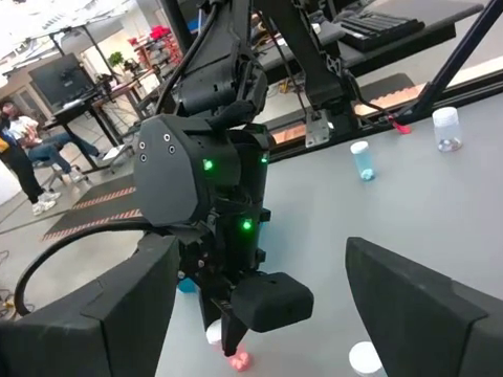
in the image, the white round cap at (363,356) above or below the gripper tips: below
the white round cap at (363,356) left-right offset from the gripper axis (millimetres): right: 98
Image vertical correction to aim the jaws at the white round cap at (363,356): down
